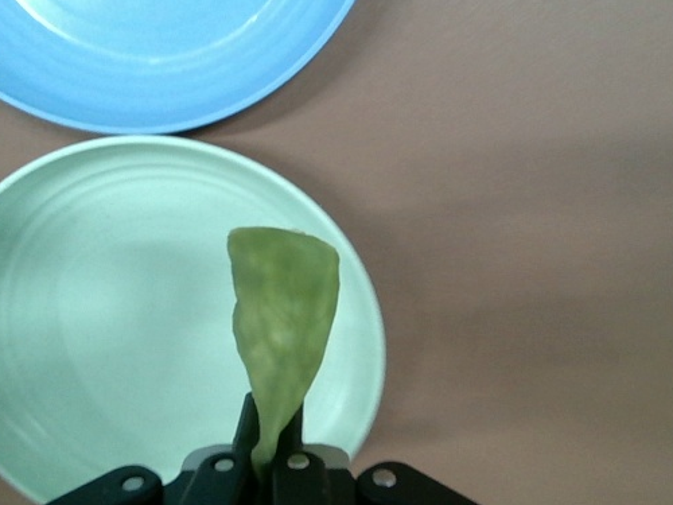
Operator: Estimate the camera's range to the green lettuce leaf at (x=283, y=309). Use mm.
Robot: ~145 mm
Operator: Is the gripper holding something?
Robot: Yes, it is.
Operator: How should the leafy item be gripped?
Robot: Gently, to avoid crushing it.
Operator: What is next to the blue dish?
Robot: A pale green plate is next to the blue dish.
